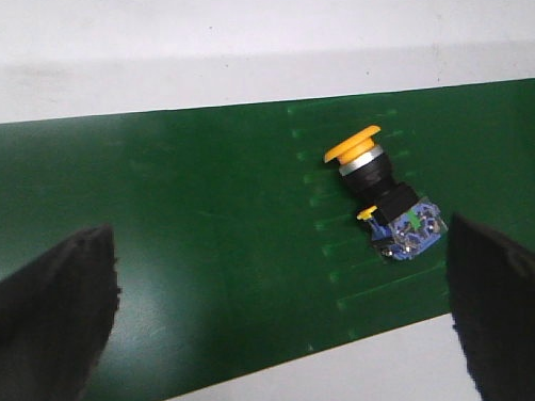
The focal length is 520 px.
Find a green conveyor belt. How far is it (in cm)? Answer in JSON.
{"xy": [249, 270], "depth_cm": 28.5}
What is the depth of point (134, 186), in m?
0.283
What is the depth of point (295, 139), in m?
0.324
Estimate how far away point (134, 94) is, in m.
0.372
